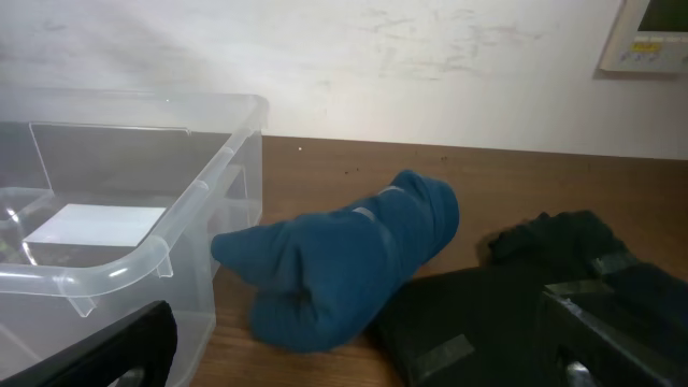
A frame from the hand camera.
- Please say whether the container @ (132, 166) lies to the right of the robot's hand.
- No.
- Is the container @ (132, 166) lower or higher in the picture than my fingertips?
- Higher.
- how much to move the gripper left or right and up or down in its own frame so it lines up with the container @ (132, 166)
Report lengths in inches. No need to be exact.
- Left: 10 inches; down: 3 inches.
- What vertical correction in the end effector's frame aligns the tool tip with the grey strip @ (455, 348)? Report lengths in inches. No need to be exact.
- Down: 4 inches.
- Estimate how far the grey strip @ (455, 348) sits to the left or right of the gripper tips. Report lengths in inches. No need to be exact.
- Right: 3 inches.
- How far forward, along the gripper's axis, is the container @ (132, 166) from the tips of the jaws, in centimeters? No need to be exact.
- 33 centimeters.
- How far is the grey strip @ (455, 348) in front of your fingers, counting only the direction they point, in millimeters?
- 84 millimeters.
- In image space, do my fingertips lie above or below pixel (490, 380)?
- Above.
